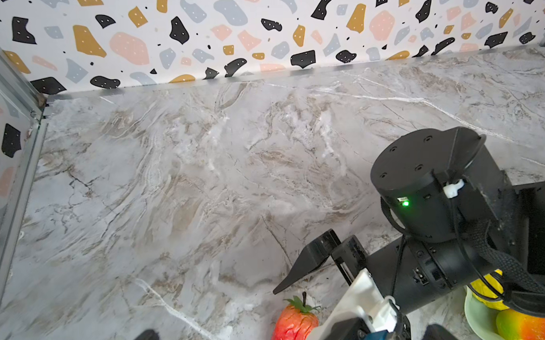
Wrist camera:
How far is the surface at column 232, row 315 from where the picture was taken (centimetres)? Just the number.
31.9
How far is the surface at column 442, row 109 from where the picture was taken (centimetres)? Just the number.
51.9
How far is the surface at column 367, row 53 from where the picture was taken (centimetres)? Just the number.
62.1
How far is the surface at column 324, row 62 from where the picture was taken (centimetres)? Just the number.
61.5
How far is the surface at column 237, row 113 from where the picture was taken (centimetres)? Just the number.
50.8
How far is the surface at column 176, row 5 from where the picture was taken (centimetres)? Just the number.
47.8
